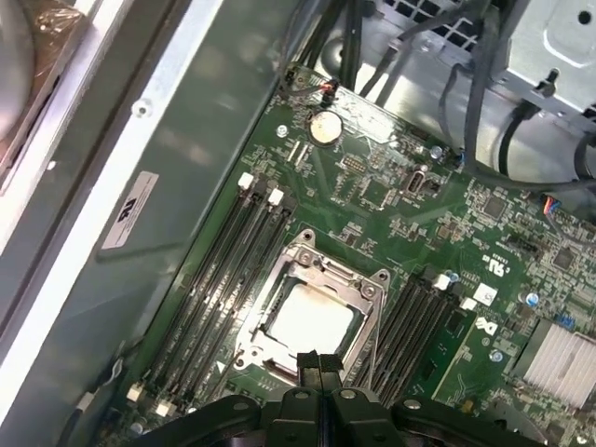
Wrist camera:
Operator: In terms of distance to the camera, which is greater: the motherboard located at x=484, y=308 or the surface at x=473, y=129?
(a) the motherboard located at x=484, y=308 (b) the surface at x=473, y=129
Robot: a
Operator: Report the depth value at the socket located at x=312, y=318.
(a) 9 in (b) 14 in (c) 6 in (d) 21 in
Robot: a
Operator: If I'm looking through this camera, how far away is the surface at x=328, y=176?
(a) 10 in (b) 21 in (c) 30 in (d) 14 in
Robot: a
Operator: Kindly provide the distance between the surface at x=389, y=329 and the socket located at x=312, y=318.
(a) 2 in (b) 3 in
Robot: a
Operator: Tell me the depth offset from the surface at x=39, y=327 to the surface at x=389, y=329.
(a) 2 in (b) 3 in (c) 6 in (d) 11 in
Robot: c
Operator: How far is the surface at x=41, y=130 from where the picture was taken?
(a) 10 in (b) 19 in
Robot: a
